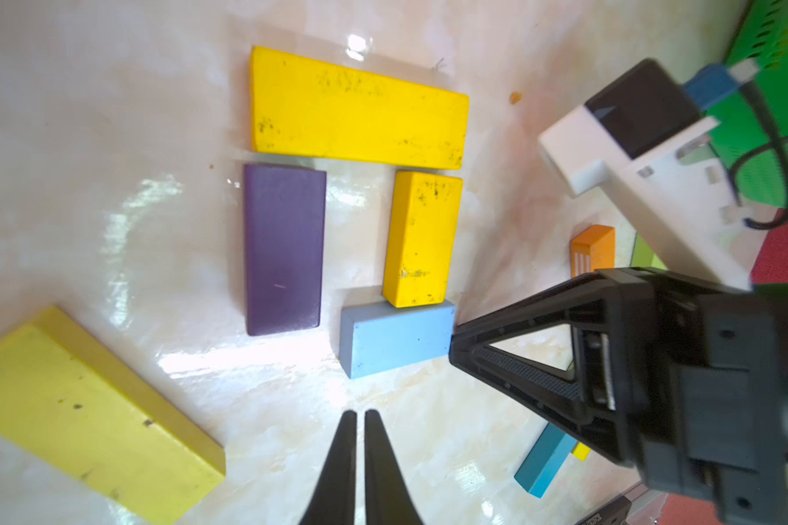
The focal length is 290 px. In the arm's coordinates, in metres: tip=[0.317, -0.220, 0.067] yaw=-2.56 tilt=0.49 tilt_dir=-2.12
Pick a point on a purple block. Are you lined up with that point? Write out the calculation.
Purple block: pixel (284, 190)
Where the gripper would land: (315, 342)
Error right in the picture ≈ -0.013 m
Error up in the picture ≈ 0.068 m
Picture right, in the arm's axes = (cos(yaw), sin(yaw)) = (cos(-2.56), sin(-2.56)) = (-0.836, -0.549)
Picture up, in the arm's axes = (-sin(yaw), cos(yaw)) = (0.549, -0.836)
Move = error right × picture right + error up × picture up = -0.013 × (-0.836, -0.549) + 0.068 × (0.549, -0.836) = (0.048, -0.050) m
Goal = tip + move = (0.317, -0.220) + (0.048, -0.050) = (0.365, -0.270) m
Distance to move = √(0.048² + (-0.050)²) = 0.069 m
Lined up (within 0.02 m)? 0.069 ≥ 0.02, so no
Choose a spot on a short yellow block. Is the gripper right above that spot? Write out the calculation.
Short yellow block: pixel (427, 195)
Where the gripper would land: (315, 342)
Error right in the picture ≈ 0.050 m
Error up in the picture ≈ 0.064 m
Picture right, in the arm's axes = (cos(yaw), sin(yaw)) = (cos(-2.56), sin(-2.56)) = (-0.836, -0.549)
Picture up, in the arm's axes = (-sin(yaw), cos(yaw)) = (0.549, -0.836)
Move = error right × picture right + error up × picture up = 0.050 × (-0.836, -0.549) + 0.064 × (0.549, -0.836) = (-0.007, -0.081) m
Goal = tip + move = (0.317, -0.220) + (-0.007, -0.081) = (0.310, -0.301) m
Distance to move = √((-0.007)² + (-0.081)²) = 0.081 m
Lined up (within 0.02 m)? 0.081 ≥ 0.02, so no
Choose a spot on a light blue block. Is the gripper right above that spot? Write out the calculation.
Light blue block: pixel (389, 337)
Where the gripper would land: (315, 342)
Error right in the picture ≈ 0.032 m
Error up in the picture ≈ 0.002 m
Picture right, in the arm's axes = (cos(yaw), sin(yaw)) = (cos(-2.56), sin(-2.56)) = (-0.836, -0.549)
Picture up, in the arm's axes = (-sin(yaw), cos(yaw)) = (0.549, -0.836)
Move = error right × picture right + error up × picture up = 0.032 × (-0.836, -0.549) + 0.002 × (0.549, -0.836) = (-0.026, -0.019) m
Goal = tip + move = (0.317, -0.220) + (-0.026, -0.019) = (0.291, -0.239) m
Distance to move = √((-0.026)² + (-0.019)²) = 0.032 m
Lined up (within 0.02 m)? 0.032 ≥ 0.02, so no
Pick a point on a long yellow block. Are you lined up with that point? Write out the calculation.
Long yellow block: pixel (45, 387)
Where the gripper would land: (315, 342)
Error right in the picture ≈ -0.090 m
Error up in the picture ≈ 0.012 m, ignoring height (the point only appears below the landing spot because of the viewpoint)
Picture right, in the arm's axes = (cos(yaw), sin(yaw)) = (cos(-2.56), sin(-2.56)) = (-0.836, -0.549)
Picture up, in the arm's axes = (-sin(yaw), cos(yaw)) = (0.549, -0.836)
Move = error right × picture right + error up × picture up = -0.090 × (-0.836, -0.549) + 0.012 × (0.549, -0.836) = (0.082, 0.039) m
Goal = tip + move = (0.317, -0.220) + (0.082, 0.039) = (0.399, -0.181) m
Distance to move = √(0.082² + 0.039²) = 0.091 m
Lined up (within 0.02 m)? 0.091 ≥ 0.02, so no
